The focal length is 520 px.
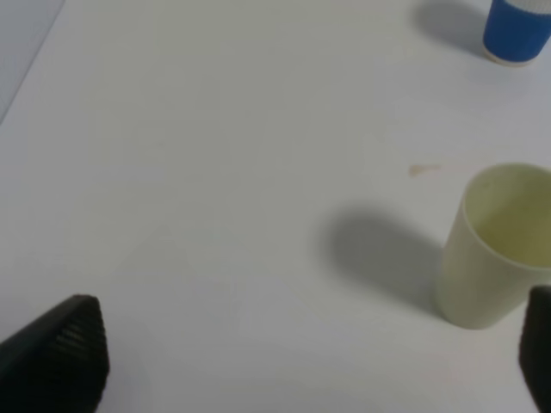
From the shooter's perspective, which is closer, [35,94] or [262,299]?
[262,299]

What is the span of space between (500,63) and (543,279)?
33.1 cm

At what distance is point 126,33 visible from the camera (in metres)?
0.573

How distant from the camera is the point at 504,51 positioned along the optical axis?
0.530 metres

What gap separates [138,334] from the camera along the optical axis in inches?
13.63

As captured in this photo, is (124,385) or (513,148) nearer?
(124,385)

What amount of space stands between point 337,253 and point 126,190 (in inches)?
7.01

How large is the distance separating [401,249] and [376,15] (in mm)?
323

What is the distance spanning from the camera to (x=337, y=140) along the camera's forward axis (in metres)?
0.466

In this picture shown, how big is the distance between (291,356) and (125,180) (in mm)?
203

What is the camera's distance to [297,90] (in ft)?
1.677

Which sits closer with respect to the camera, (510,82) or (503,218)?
(503,218)

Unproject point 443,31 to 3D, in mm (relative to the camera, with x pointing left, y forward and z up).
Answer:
(-185, 577, 188)

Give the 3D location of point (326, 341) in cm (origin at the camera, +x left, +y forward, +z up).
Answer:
(-3.4, 34.4, -9.0)

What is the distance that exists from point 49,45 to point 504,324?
50.5 cm

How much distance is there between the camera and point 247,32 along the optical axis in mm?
575

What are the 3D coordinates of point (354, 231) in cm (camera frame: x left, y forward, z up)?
(-6.1, 40.2, -2.1)

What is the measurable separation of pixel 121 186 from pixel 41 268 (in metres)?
0.090

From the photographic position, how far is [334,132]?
18.62 inches

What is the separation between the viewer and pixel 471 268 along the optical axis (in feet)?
0.995

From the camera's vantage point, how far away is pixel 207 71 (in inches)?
20.85
